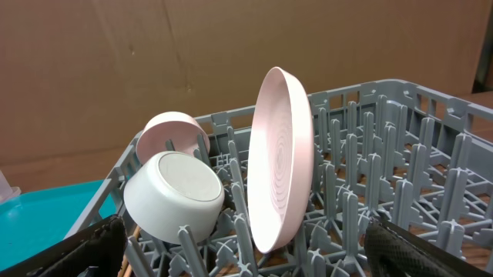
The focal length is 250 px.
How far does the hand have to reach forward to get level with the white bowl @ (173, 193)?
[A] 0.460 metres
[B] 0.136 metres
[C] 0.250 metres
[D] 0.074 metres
B
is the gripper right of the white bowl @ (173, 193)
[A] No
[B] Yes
B
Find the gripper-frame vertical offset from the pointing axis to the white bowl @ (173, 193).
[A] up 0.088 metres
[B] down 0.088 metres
B
